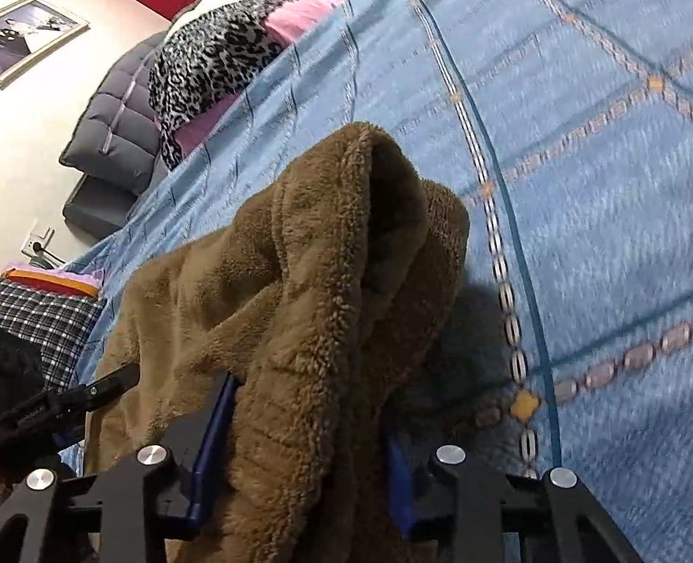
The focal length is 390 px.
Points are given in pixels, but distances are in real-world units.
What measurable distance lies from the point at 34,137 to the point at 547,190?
79.70 inches

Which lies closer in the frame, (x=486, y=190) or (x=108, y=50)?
(x=486, y=190)

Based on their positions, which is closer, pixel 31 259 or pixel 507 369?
pixel 507 369

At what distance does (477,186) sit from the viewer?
0.763ft

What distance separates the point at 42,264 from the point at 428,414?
1.540m

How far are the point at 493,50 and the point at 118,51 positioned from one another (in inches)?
111.69

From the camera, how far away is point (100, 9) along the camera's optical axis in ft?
6.722

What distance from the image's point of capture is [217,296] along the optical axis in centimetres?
15.1

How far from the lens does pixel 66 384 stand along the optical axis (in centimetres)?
69.7

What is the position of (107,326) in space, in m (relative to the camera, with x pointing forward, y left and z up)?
(0.719, 0.518, -0.097)

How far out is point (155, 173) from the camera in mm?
1506

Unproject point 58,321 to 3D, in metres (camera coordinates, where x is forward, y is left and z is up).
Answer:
(0.765, 0.719, -0.099)

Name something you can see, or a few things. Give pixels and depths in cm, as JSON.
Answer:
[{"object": "pants", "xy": [328, 278], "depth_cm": 10.2}, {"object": "grey duvet", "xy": [115, 122], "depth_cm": 142.1}]

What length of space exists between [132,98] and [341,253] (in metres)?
2.062

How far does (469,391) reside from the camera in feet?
0.520

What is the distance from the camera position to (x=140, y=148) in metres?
1.497

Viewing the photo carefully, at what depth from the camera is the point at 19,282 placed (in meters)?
0.833

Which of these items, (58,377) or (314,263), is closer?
(314,263)
